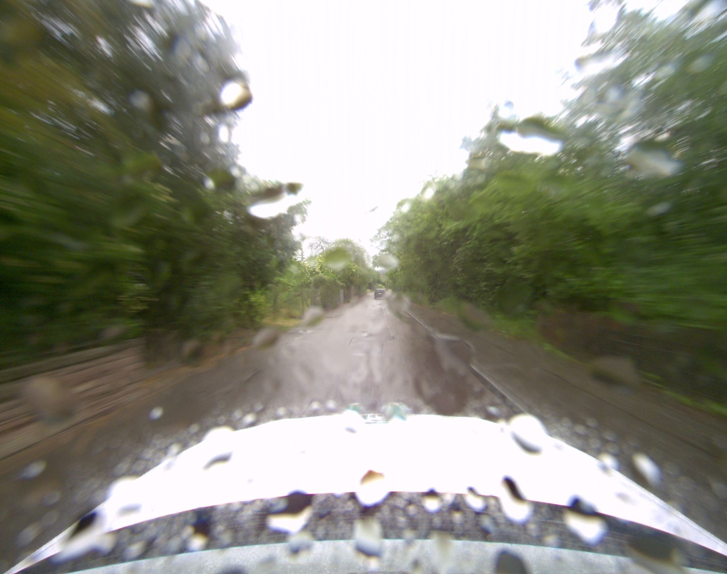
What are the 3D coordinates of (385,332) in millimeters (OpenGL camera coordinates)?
(754, -1496, -11444)

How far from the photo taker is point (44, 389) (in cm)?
341

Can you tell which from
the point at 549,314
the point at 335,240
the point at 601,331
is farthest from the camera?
the point at 335,240

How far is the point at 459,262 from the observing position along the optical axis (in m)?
11.6

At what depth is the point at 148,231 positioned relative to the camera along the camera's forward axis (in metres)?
4.73

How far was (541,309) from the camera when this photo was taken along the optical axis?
7020mm

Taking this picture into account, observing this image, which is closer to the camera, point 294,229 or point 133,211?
point 133,211

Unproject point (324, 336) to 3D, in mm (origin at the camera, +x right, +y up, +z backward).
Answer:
(-1193, -1519, -10532)

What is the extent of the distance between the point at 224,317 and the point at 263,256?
418 cm

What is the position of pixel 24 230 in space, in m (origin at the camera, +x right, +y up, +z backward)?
(-2.73, 0.45, -2.80)

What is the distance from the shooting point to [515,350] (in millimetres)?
6867

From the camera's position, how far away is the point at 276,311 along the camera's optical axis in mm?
16188

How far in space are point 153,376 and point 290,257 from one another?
24.9ft

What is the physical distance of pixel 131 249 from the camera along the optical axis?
4168mm

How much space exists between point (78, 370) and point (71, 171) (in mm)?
2096

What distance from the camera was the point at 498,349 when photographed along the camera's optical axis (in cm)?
704

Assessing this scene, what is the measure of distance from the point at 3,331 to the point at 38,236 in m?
0.99

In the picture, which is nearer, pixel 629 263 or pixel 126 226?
pixel 126 226

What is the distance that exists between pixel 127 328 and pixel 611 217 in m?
7.05

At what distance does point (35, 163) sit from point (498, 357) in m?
6.64

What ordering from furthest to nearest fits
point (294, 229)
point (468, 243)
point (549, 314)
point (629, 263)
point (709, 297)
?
point (294, 229) > point (468, 243) > point (549, 314) > point (629, 263) > point (709, 297)

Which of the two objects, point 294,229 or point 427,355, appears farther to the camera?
point 294,229

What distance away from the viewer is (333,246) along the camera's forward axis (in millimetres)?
51244
